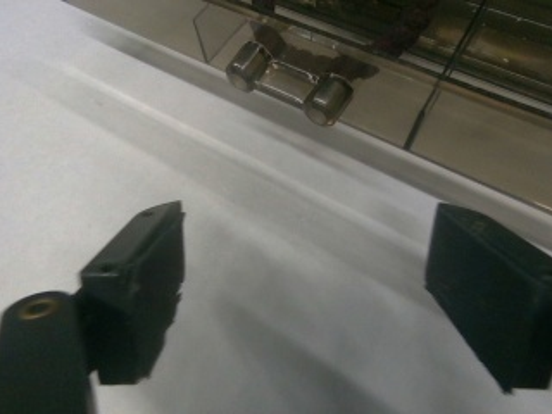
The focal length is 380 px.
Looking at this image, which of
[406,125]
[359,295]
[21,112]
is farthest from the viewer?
[21,112]

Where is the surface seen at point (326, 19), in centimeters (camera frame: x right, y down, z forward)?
(2.4, -8.9, 17.8)

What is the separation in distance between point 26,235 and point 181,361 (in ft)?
0.24

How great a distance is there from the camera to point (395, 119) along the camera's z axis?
9.9 cm

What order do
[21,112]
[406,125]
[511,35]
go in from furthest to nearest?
[21,112], [511,35], [406,125]

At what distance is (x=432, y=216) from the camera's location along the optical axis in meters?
0.13

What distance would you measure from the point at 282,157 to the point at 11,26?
0.16 meters

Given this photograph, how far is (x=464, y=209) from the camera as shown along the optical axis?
3.53 inches

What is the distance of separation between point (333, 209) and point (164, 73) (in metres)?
0.10

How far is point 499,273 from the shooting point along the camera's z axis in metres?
0.07

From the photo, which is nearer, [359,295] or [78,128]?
[359,295]

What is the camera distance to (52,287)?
0.12 meters

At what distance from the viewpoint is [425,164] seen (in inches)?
5.58

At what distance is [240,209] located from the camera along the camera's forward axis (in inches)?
5.32

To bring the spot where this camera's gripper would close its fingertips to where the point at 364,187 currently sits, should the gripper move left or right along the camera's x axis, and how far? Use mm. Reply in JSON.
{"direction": "right", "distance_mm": 26}

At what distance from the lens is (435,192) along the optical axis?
13.6cm

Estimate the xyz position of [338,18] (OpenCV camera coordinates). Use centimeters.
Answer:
(2.9, -8.7, 17.3)

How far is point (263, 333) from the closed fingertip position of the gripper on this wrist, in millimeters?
34

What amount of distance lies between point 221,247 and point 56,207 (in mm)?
65

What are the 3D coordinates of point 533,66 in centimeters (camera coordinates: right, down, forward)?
(9.8, -5.4, 14.4)

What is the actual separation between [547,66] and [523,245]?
0.346 ft

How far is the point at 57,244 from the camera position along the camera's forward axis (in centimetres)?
13.1

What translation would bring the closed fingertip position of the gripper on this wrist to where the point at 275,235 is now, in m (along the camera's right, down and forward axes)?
(-0.007, 0.003, 0.018)

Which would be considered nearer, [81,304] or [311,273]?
[81,304]

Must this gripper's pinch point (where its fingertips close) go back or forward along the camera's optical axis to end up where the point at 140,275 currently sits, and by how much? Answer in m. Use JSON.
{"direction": "back", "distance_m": 0.046}

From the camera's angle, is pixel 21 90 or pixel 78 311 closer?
pixel 78 311
